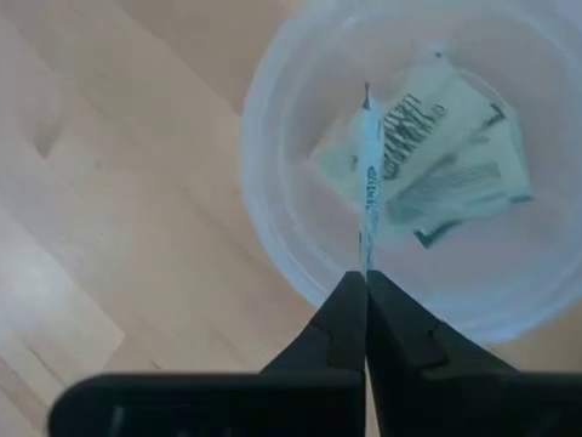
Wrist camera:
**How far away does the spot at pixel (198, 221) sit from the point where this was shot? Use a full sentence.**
The distance between the lens and the spot at pixel (198, 221) is 19.4cm.

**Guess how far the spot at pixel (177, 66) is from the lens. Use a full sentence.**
The spot at pixel (177, 66) has a depth from the camera of 18.2cm.

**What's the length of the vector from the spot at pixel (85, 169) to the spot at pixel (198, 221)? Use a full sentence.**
The actual distance between the spot at pixel (85, 169) and the spot at pixel (198, 221) is close to 7.2cm.

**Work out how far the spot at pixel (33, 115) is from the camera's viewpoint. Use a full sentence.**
Looking through the camera, the spot at pixel (33, 115) is about 22.4cm away.

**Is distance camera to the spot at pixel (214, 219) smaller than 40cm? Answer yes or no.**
yes

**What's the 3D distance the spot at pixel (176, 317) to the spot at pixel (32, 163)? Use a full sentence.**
The actual distance between the spot at pixel (176, 317) and the spot at pixel (32, 163) is close to 12.0cm.

